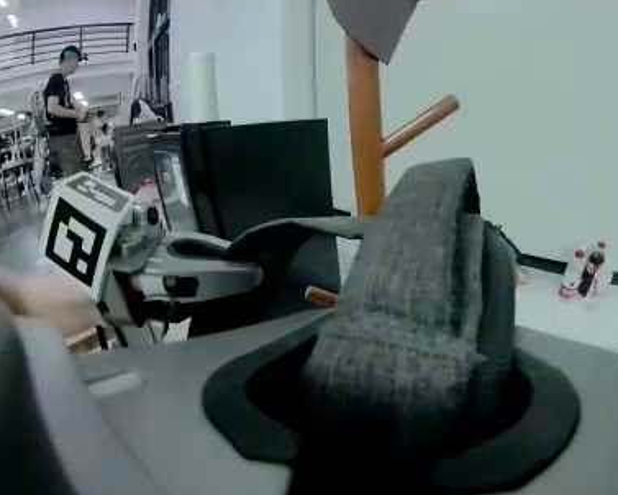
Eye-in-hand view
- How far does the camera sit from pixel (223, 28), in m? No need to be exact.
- 1.36 metres.
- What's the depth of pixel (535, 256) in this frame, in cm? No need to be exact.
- 75 centimetres.
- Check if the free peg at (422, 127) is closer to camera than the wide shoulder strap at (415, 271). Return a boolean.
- False
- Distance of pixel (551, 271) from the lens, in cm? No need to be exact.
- 73 centimetres.
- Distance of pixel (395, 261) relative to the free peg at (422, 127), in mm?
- 185 millimetres.
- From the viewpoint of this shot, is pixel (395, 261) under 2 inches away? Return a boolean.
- False
